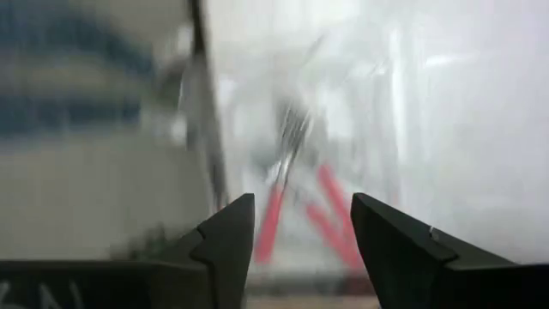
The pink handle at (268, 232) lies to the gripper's left.
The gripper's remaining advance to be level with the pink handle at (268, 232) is 19.6 cm.
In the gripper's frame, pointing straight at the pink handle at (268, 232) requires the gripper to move down.
